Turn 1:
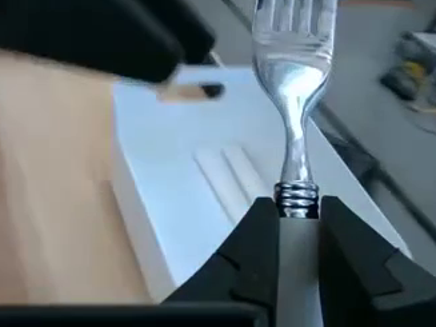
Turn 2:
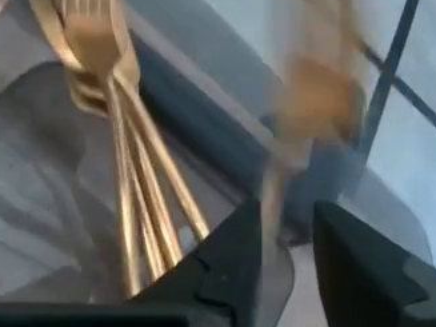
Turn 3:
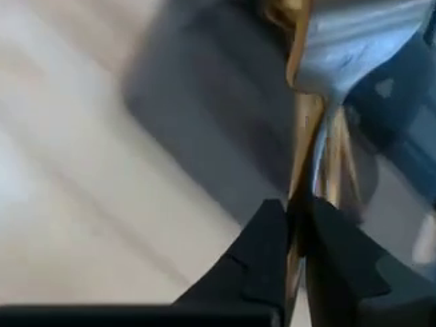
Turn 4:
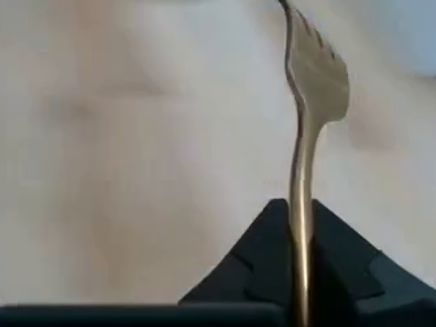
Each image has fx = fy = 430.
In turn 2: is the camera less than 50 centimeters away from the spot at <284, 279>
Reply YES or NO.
YES
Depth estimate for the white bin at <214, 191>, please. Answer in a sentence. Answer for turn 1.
It's about 34.3 centimeters away.
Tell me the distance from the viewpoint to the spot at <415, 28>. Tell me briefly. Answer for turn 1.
321.9 centimeters, roughly.
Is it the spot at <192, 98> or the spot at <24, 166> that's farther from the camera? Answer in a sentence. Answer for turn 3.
The farther one is the spot at <192, 98>.
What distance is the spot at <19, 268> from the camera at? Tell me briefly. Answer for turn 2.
About 18.0 centimeters.
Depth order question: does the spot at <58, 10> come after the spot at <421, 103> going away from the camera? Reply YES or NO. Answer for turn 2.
NO
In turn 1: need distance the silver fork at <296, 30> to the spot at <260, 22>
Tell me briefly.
Around 1.0 centimeters.
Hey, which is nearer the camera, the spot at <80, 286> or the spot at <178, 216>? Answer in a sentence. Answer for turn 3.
Pretty sure it's the spot at <80, 286>.
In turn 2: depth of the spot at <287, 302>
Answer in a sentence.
The depth is 21.6 centimeters.
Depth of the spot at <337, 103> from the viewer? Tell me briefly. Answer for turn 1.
Roughly 216.5 centimeters.
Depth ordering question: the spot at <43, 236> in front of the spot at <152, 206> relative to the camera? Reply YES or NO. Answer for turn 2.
NO
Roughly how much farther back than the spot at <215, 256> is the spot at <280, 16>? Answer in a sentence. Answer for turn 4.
It's 12.1 centimeters deeper.
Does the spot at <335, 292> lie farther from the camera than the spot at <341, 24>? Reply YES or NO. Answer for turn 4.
NO
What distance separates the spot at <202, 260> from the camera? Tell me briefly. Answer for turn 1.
About 30.1 centimeters.
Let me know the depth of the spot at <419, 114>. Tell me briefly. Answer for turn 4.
Looks like 30.1 centimeters.
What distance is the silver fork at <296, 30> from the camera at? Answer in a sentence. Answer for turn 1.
The depth is 11.2 centimeters.
